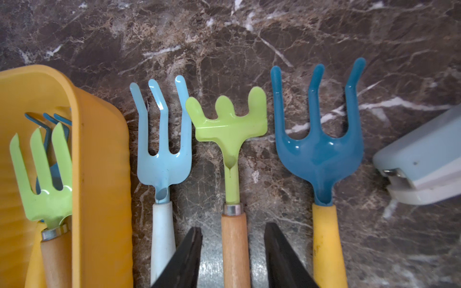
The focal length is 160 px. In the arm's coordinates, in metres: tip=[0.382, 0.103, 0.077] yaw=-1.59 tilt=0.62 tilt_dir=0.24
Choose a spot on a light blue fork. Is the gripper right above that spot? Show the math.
Light blue fork: at (164, 169)
Spot straight below the gripper: (239, 214)
Gap right in the picture ~ -0.078 m
Gap up in the picture ~ 0.035 m
Picture right, in the arm's axes = (cos(yaw), sin(yaw)) = (cos(-1.59), sin(-1.59)) = (-0.019, -1.000)
Picture up, in the arm's axes = (-sin(yaw), cos(yaw)) = (1.000, -0.019)
Move = gap right * picture right + gap up * picture up = -0.078 * (-0.019, -1.000) + 0.035 * (1.000, -0.019) = (0.036, 0.077) m
Target = tip + move = (0.382, 0.103) + (0.036, 0.077) = (0.418, 0.180) m
Distance to move = sqrt(0.036**2 + 0.077**2) = 0.085 m
Lined up (within 0.02 m)? 0.085 >= 0.02, so no
